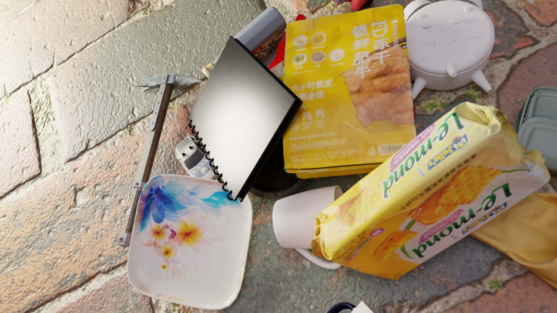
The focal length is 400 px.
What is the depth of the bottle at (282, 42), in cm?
68.6
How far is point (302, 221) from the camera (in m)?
0.507
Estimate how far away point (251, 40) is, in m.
0.671
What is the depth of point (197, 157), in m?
0.631
